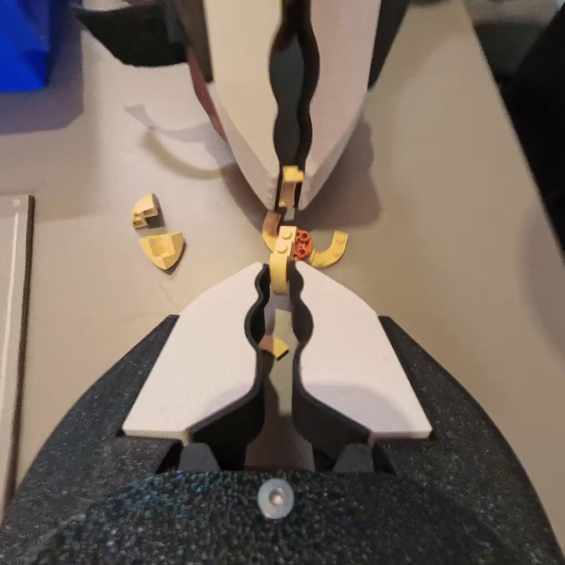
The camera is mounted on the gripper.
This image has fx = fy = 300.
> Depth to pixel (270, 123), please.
Judging by eye, pixel (270, 123) is 0.124 metres from the camera.
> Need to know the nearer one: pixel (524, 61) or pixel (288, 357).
Between pixel (524, 61) and pixel (288, 357), the lens is nearest to pixel (288, 357).
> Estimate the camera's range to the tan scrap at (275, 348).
The camera sees the tan scrap at (275, 348) at a depth of 0.150 metres.
